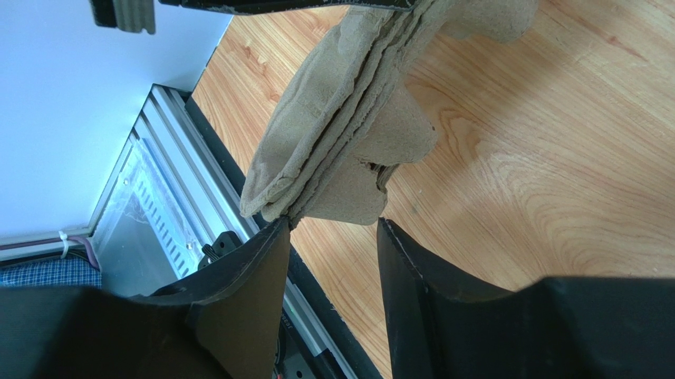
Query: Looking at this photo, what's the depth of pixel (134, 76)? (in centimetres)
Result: About 39.5 cm from the camera.
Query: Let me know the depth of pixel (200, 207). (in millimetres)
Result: Around 374 mm.
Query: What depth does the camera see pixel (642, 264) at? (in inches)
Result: About 6.8 in.
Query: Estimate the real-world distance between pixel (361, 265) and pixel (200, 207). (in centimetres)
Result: Straight line: 20.4 cm.
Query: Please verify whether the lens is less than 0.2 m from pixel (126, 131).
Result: Nope.
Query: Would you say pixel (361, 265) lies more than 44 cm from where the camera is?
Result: Nope.
